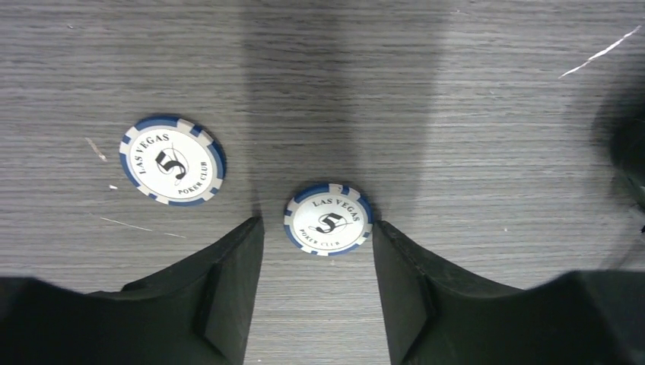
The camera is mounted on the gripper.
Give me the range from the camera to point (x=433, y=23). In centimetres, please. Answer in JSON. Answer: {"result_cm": 10.6}
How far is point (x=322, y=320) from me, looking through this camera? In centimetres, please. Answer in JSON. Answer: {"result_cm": 19.3}
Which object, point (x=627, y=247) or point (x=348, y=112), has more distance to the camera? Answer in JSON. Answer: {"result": "point (x=627, y=247)"}
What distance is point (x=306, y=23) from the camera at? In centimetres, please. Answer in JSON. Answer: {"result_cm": 10.5}
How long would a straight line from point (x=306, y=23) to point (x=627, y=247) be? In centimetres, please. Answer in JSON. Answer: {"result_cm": 19.0}
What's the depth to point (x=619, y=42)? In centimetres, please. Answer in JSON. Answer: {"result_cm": 11.1}
